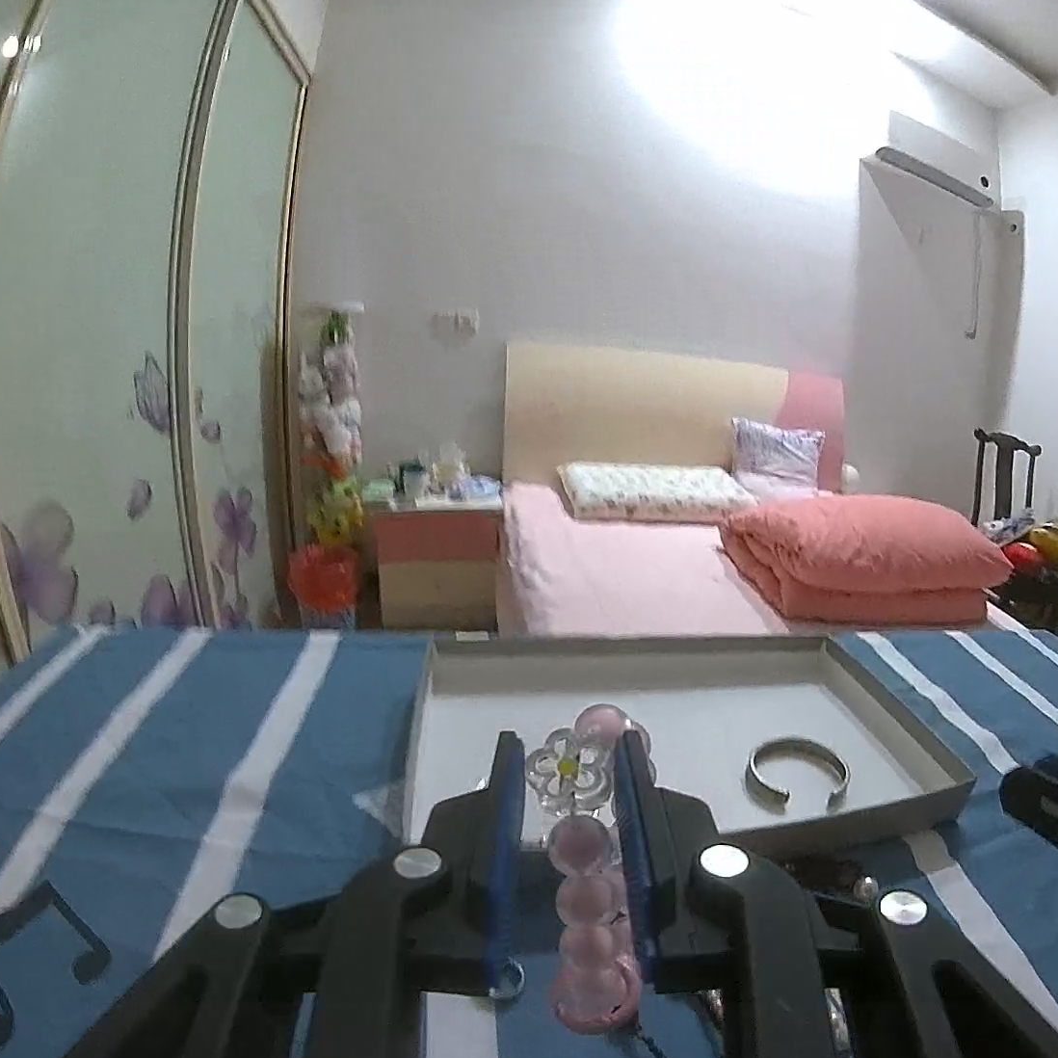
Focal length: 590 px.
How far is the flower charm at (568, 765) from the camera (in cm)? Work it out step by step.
Real size ≈ 1.8 cm
Opposite edges: (567, 729), (570, 811)
Size in the image = sqrt((570 - 567)^2 + (811 - 729)^2) = 82 px
Depth = focal length * real size / size in the image = 590 * 1.8 / 82 = 13.0 cm
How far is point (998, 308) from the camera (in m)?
2.298
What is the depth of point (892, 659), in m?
0.507
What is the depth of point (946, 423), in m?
2.519
